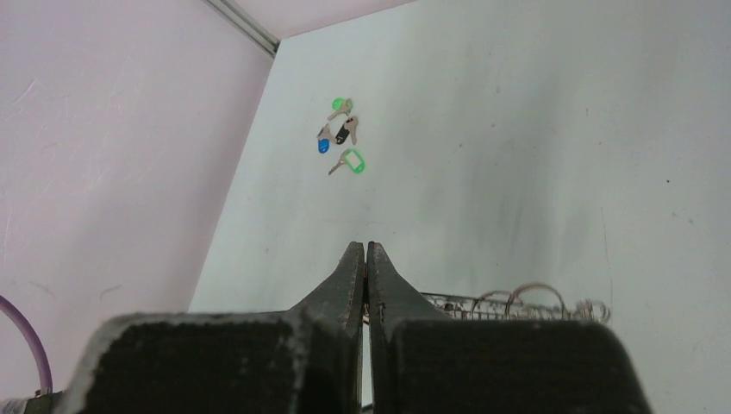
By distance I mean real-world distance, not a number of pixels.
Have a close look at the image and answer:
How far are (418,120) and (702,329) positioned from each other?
1.271ft

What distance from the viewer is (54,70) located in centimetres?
57.4

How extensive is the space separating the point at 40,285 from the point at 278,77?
0.559 meters

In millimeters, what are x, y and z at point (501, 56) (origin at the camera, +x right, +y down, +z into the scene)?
(179, -205, 497)

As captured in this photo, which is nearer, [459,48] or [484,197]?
[484,197]

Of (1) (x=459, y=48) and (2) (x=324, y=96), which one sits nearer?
(1) (x=459, y=48)

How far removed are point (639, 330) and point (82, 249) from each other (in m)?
0.790

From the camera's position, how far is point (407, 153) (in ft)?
1.748

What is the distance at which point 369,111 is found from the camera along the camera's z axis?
0.603m

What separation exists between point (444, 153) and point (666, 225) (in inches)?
9.92

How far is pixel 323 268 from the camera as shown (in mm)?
549

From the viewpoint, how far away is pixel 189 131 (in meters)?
0.753

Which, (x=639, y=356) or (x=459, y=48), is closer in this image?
(x=639, y=356)

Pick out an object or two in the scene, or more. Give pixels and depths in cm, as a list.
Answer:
- pale green table [516, 129]: 45.1 cm

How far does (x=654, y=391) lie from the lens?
30.6 cm

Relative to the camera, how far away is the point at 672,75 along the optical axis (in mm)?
376

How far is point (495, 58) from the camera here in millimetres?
500

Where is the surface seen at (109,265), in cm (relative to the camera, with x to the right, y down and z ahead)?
(-46.6, 10.2, 66.2)
